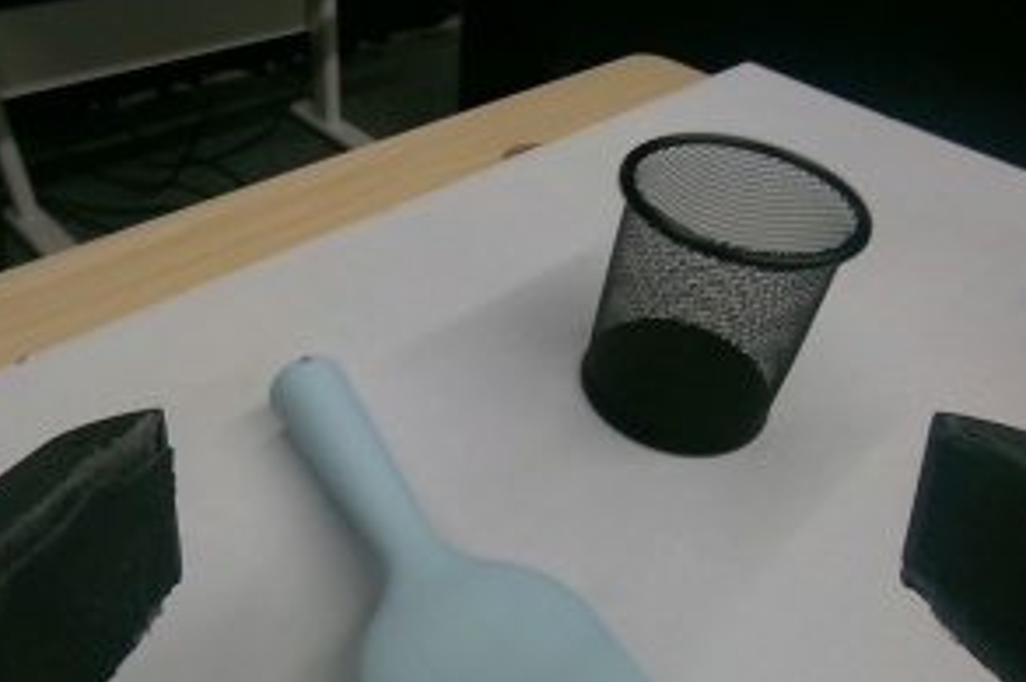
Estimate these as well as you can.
Check whether the width of the cup is under 39 millimeters.
=> No
how far away is the cup located at (744, 225) from the handle located at (330, 428)
In mm, please.
=> Approx. 188 millimeters
how wide would u say the handle is
In mm, please.
=> Approx. 24 millimeters
length the cup please
In mm, please.
=> Approx. 128 millimeters
